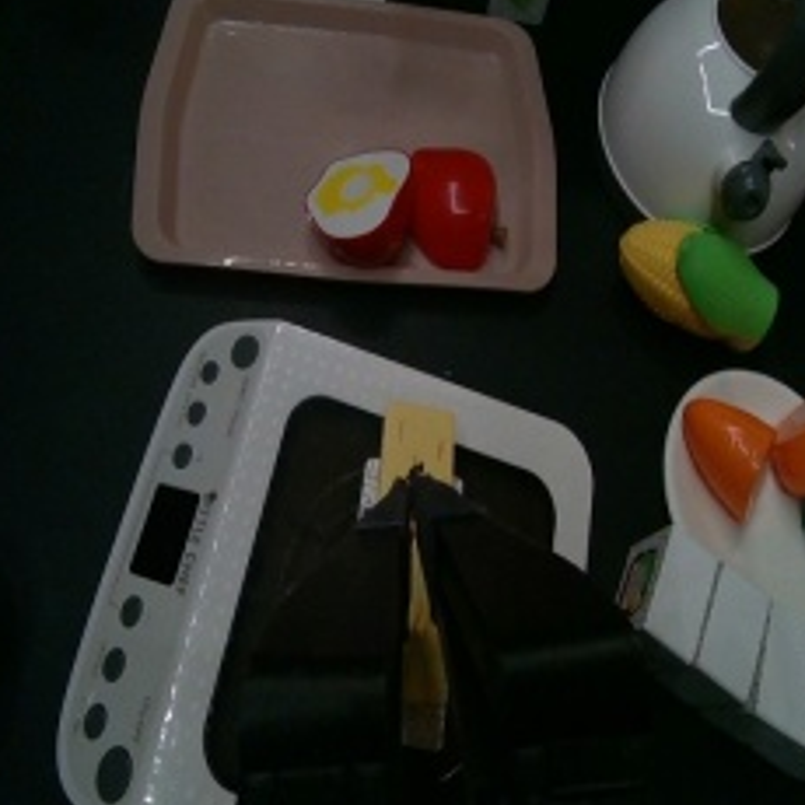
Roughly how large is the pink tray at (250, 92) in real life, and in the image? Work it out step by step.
True span ≈ 23.0 cm
Edge pixels: (140, 118), (554, 156)
Span in pixels = √((554 - 140)² + (156 - 118)²) = 416 px
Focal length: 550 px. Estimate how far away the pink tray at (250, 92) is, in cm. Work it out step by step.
Depth = focal length × true span / span in pixels = 550 × 23.0 / 416 = 30.4 cm
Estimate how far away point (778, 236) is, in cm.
31.5
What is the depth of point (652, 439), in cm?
28.0
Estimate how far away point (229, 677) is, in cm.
20.1
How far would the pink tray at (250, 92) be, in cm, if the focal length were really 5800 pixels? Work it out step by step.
Depth = focal length × true span / span in pixels = 5800 × 23.0 / 416 = 320.7 cm
